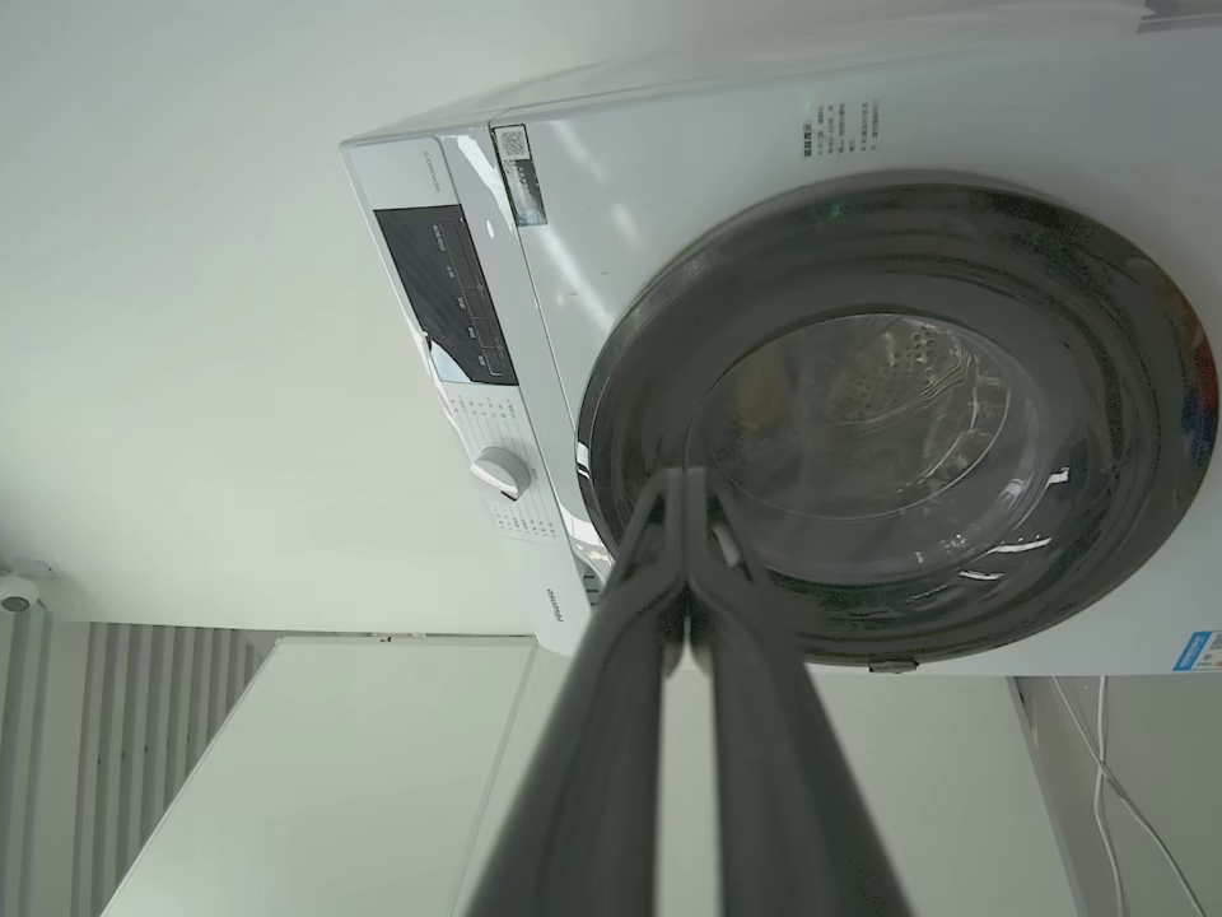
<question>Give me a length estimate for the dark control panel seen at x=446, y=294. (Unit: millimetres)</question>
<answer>around 148 mm</answer>
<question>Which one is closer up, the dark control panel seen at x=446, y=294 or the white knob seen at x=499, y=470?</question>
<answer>the dark control panel</answer>
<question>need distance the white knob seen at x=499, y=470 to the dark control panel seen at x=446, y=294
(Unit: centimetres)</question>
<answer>around 16.8 cm</answer>
